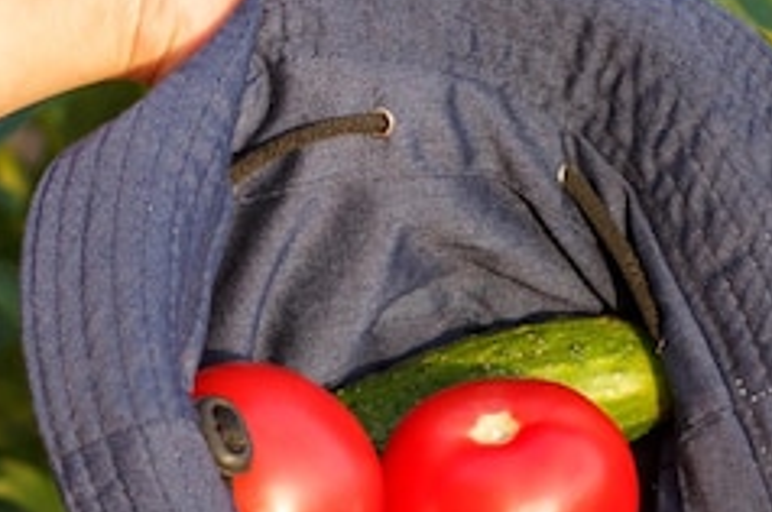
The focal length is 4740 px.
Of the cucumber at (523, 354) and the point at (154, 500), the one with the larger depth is the cucumber at (523, 354).
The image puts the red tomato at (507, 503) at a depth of 1.3 meters.
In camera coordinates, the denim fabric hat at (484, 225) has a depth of 1.4 meters.
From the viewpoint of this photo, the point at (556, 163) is 1.4 meters away.
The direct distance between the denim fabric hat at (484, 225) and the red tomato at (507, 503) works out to 0.1 meters.
